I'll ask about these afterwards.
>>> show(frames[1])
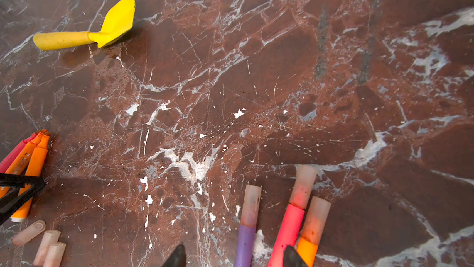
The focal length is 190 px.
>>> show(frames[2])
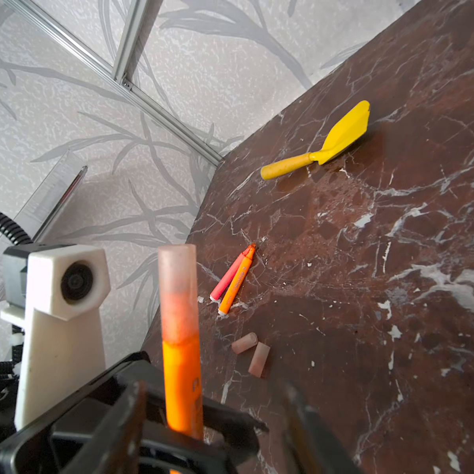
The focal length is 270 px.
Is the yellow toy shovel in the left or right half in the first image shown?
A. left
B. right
A
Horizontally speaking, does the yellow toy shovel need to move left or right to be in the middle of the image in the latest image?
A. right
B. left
B
